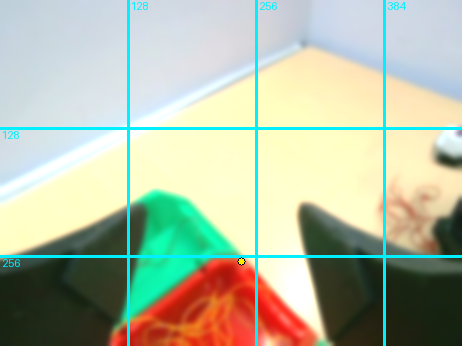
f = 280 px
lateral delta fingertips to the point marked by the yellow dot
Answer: 1.6 cm to the right.
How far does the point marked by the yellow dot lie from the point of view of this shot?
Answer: 32.8 cm.
